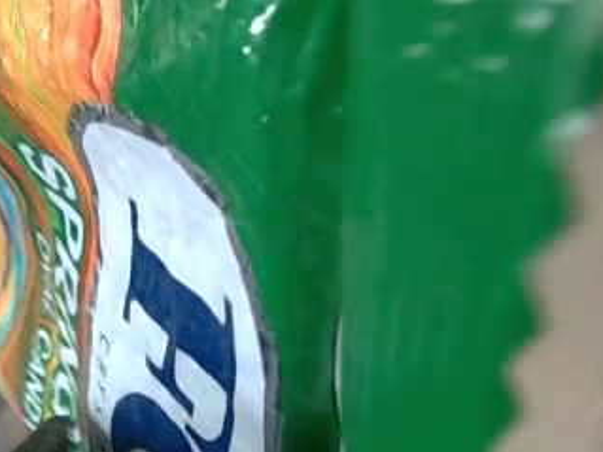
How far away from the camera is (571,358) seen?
0.484m

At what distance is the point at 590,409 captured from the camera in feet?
1.515

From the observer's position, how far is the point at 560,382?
0.480 meters

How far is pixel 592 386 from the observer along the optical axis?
0.468 meters

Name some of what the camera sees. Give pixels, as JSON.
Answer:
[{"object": "green packet", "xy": [222, 227]}]

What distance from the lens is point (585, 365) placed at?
47.8cm
